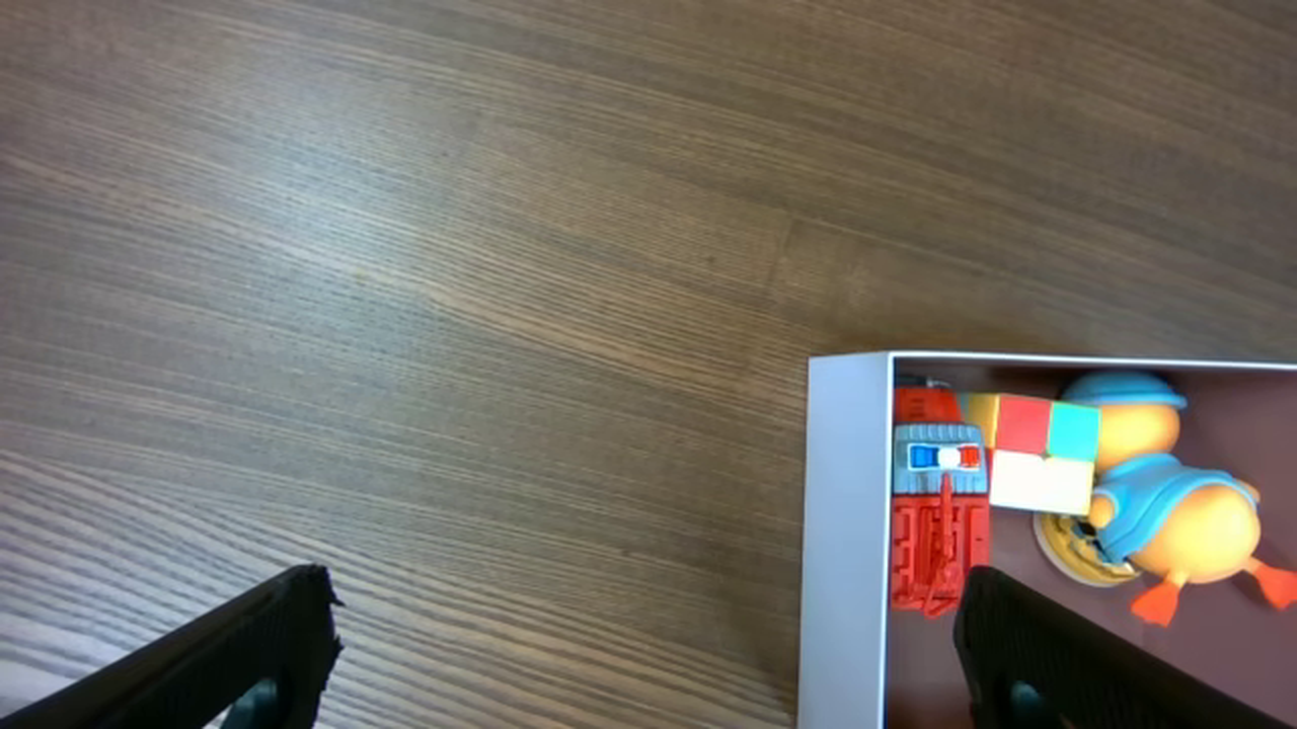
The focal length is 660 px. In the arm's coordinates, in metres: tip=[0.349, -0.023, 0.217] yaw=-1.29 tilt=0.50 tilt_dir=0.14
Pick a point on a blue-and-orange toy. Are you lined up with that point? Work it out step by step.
Blue-and-orange toy: pixel (1172, 509)
Where the gripper would land: (610, 454)
Offset right in the picture ≈ 0.239 m
Offset up in the picture ≈ -0.018 m
Picture right, in the arm's axes = (cos(yaw), sin(yaw)) = (cos(-1.29), sin(-1.29)) = (0.277, -0.961)
Picture up, in the arm's axes = (-sin(yaw), cos(yaw)) = (0.961, 0.277)
Move = offset right · picture right + offset up · picture up = 0.239 · (0.277, -0.961) + (-0.018) · (0.961, 0.277) = (0.049, -0.235) m
Target = tip + move = (0.349, -0.023) + (0.049, -0.235) = (0.398, -0.258) m
Length of the move = √(0.049² + (-0.235)²) = 0.240 m
Lined up (within 0.02 m)? 0.240 ≥ 0.02, so no
